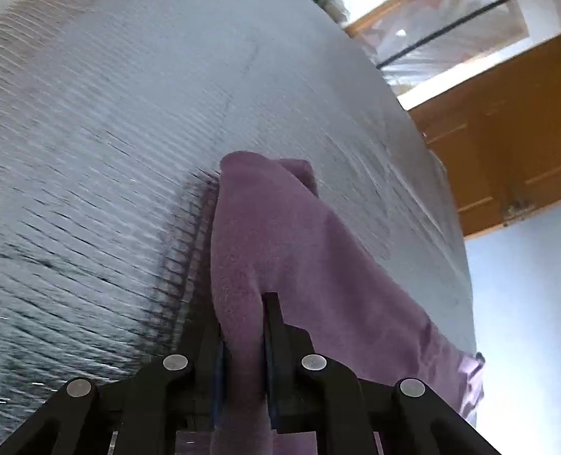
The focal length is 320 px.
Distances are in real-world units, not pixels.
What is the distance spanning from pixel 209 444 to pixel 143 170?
125mm

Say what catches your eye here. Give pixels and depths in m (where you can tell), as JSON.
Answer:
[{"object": "wooden cabinet", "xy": [533, 133]}, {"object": "grey striped bed cover", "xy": [45, 174], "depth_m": 0.095}, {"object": "purple garment", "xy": [276, 235], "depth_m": 0.143}]

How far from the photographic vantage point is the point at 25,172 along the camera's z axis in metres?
0.089

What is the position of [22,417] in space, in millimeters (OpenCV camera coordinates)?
(-82, 64, 63)

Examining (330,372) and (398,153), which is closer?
(330,372)

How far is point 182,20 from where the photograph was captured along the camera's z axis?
182 millimetres

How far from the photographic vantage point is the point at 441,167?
800mm

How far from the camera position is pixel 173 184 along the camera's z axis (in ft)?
0.460

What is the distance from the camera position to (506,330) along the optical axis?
1.144 metres

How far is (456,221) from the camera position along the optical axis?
71.5 centimetres

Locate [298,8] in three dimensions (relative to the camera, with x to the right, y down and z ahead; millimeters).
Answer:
(34, -311, 372)

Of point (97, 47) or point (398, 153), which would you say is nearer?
point (97, 47)

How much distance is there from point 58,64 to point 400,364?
0.283 metres

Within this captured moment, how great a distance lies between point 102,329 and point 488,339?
1606mm

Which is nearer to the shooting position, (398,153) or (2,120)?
(2,120)

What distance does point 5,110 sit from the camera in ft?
0.275

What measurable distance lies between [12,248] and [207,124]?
122mm

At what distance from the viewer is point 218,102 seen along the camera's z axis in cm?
18.1
